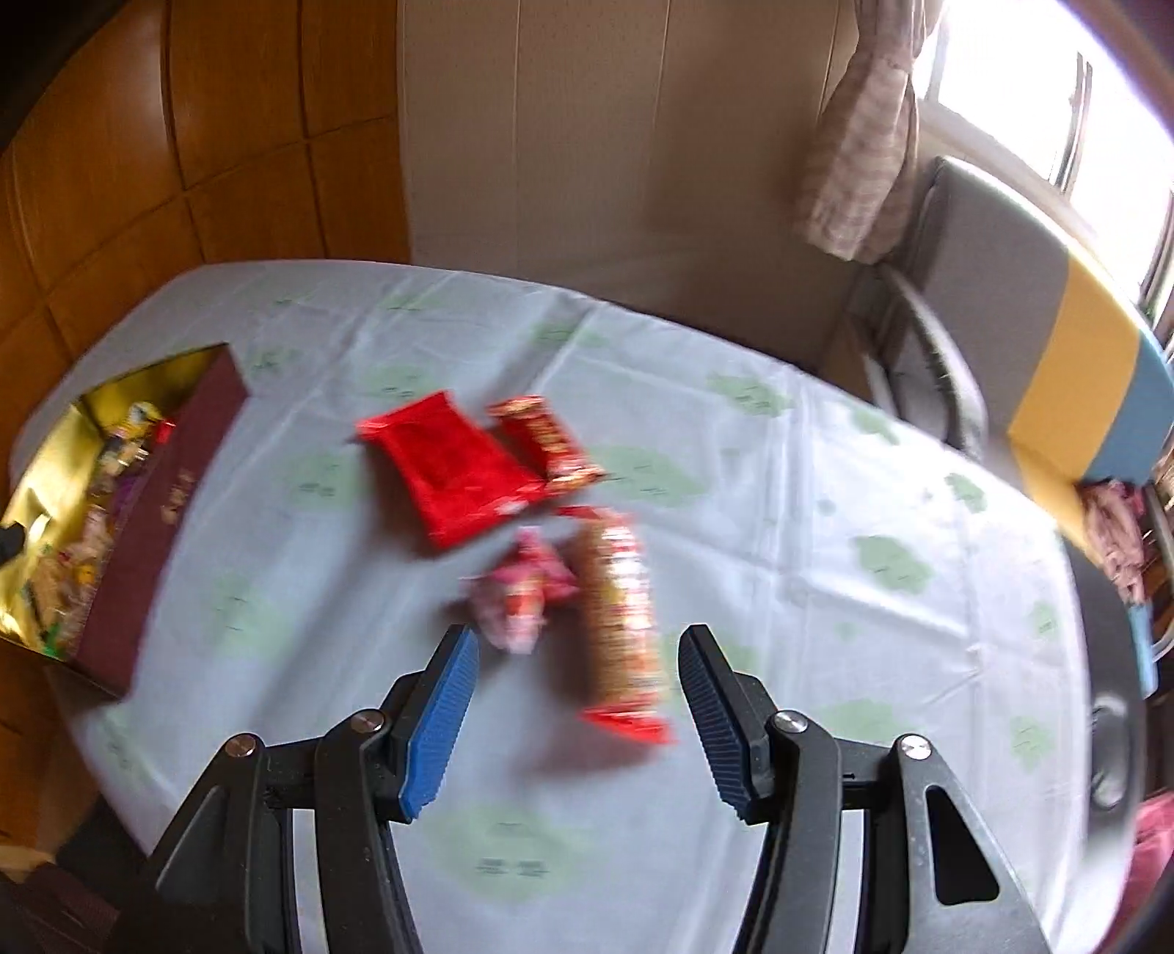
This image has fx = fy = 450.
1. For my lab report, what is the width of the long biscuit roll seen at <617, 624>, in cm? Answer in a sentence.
To grasp the long biscuit roll seen at <617, 624>, the gripper must open about 3.1 cm.
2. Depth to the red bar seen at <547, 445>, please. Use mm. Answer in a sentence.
From the lens, the red bar seen at <547, 445> is about 252 mm away.
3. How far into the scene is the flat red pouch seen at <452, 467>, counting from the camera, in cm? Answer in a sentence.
The z-distance from the camera to the flat red pouch seen at <452, 467> is 23.7 cm.
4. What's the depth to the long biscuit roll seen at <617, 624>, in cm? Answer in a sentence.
The long biscuit roll seen at <617, 624> has a depth from the camera of 18.7 cm.
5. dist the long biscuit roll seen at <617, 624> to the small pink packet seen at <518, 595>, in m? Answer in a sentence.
A string stretched from the long biscuit roll seen at <617, 624> to the small pink packet seen at <518, 595> would measure 0.044 m.
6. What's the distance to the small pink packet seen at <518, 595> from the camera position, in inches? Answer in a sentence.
From where the picture was taken, the small pink packet seen at <518, 595> is about 7.4 in away.
